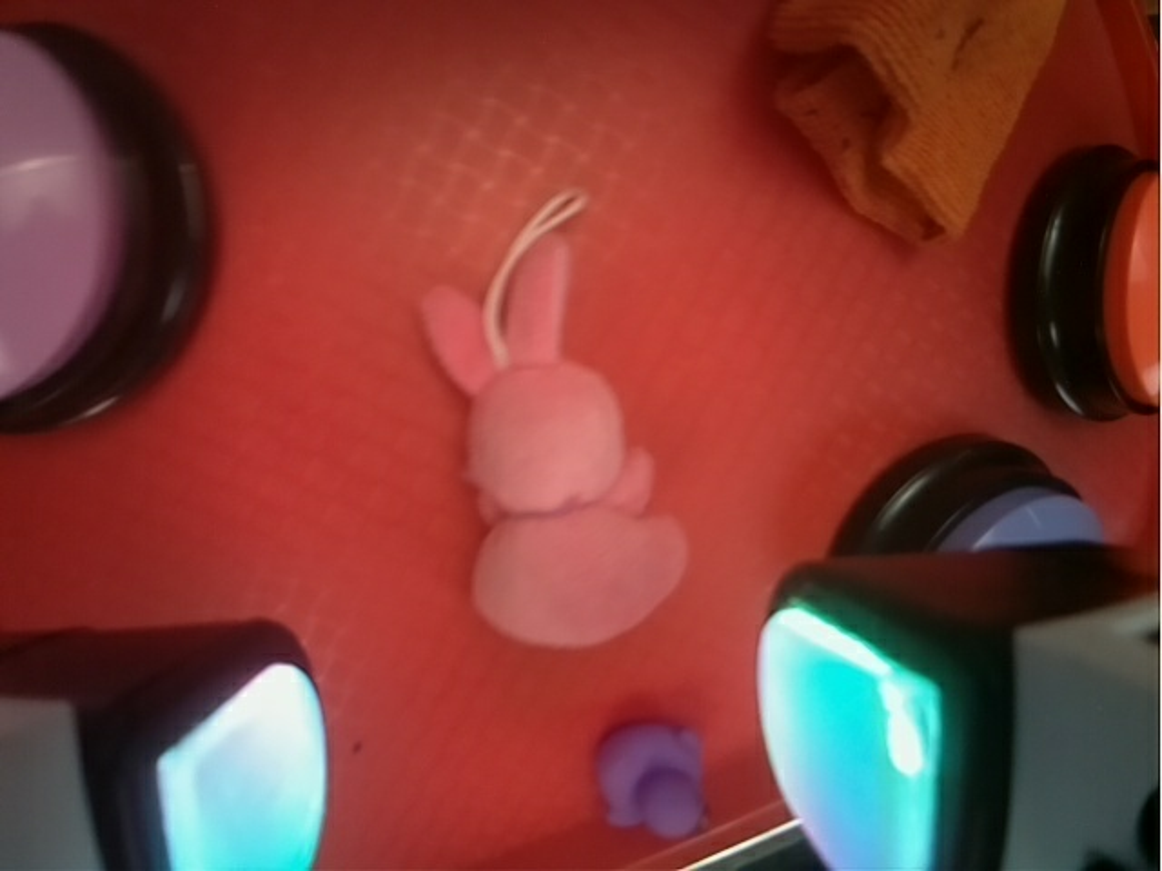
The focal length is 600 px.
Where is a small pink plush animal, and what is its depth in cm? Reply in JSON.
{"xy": [574, 567], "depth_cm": 12.1}
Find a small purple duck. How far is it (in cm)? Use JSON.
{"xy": [647, 761], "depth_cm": 16.3}
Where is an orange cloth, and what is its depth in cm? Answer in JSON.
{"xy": [905, 91], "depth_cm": 10.8}
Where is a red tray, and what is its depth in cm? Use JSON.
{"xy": [781, 349], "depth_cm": 15.5}
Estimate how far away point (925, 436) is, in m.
0.170
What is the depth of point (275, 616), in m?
0.145
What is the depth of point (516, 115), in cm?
13.1
